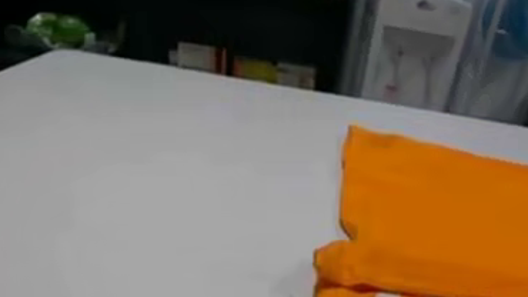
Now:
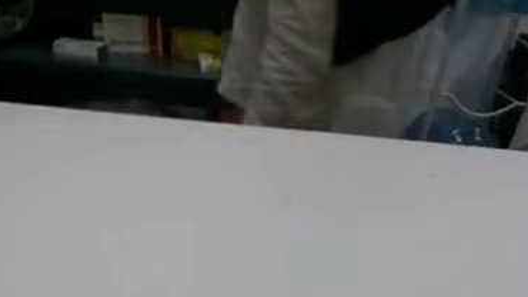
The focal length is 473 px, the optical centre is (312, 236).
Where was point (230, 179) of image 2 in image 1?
[281, 111]
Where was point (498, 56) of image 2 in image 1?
[525, 97]
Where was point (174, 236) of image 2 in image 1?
[245, 129]
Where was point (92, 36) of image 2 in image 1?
[168, 61]
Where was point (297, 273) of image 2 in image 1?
[320, 152]
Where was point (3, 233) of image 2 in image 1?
[142, 115]
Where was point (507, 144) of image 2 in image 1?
out of view
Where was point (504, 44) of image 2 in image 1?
out of view
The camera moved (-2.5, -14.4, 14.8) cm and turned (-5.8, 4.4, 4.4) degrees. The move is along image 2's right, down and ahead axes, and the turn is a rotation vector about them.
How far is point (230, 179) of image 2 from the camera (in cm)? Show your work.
Same point in image 1: (281, 111)
Lens distortion: small
Without the rotation = (281, 111) rotated by (5.8, -4.4, -4.4) degrees = (231, 61)
Disparity in y = 61 − 179 = -118 px
Pixels from centre = 61 − 236 = -175 px
Depth = (focal length × move down − pixels from centre × move ahead) ÷ disparity = (473 × (-14.4) − (-175) × 14.8) ÷ (-118) = (-6811.2 − (-2590)) ÷ (-118) = -4221.2 ÷ (-118) = 35.8 cm
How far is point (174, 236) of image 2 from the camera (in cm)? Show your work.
Same point in image 1: (245, 129)
Lens distortion: small
Without the rotation = (245, 129) rotated by (5.8, -4.4, -4.4) degrees = (195, 83)
Disparity in y = 83 − 236 = -153 px
Pixels from centre = 83 − 236 = -153 px
Depth = (focal length × move down − pixels from centre × move ahead) ÷ disparity = (473 × (-14.4) − (-153) × 14.8) ÷ (-153) = (-6811.2 − (-2264.4)) ÷ (-153) = -4546.8 ÷ (-153) = 29.7 cm
